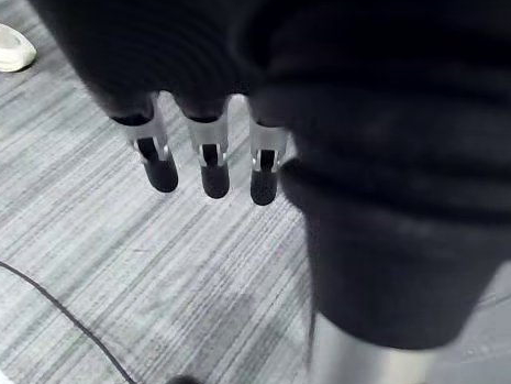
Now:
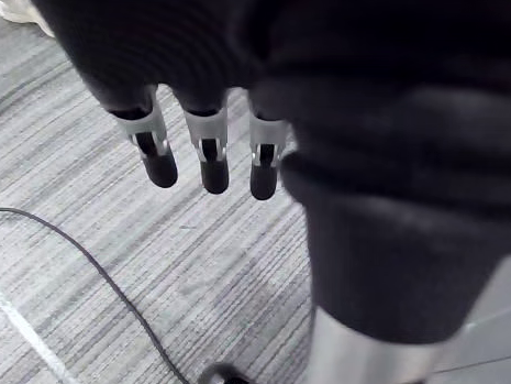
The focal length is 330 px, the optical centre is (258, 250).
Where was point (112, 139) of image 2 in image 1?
[61, 168]
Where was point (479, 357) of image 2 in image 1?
hidden
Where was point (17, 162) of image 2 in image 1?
out of view
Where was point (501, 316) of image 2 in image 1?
hidden
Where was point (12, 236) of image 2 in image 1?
out of view
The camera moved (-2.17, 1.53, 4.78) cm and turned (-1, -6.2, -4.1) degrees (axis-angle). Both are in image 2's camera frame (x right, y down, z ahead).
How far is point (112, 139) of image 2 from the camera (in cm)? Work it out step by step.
Same point in image 1: (61, 168)
Lens distortion: small
With the camera's turn undone = (61, 168) rotated by (1, 6.2, 4.1) degrees = (112, 155)
Parallax in y = 155 - 139 = 16 px
Pixels from centre = 155 - 250 = -95 px
Depth = (focal length * move down - pixels from centre * move ahead) / parallax = (330 * 1.53 - (-95) * 4.78) / 16 = (504.9 - (-454.1)) / 16 = 959 / 16 = 59.9 cm
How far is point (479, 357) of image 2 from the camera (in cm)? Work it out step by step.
Same point in image 1: hidden, so can't triangulate
Depth ≈ 20.0 cm
